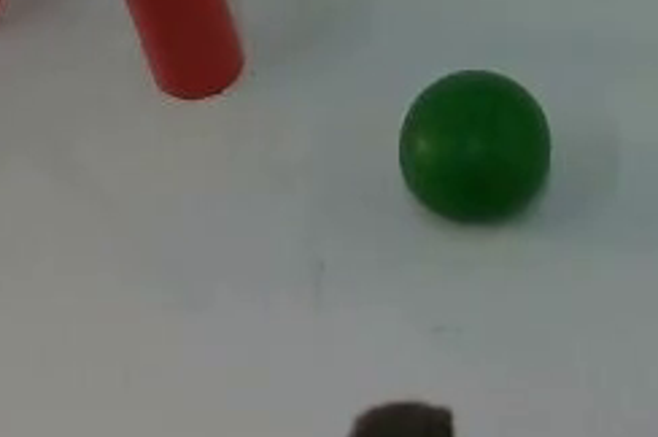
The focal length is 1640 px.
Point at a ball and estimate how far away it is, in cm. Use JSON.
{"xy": [478, 144], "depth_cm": 45.4}
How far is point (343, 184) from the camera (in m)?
0.490
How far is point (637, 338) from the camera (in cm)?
45.0
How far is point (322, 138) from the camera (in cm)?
50.1
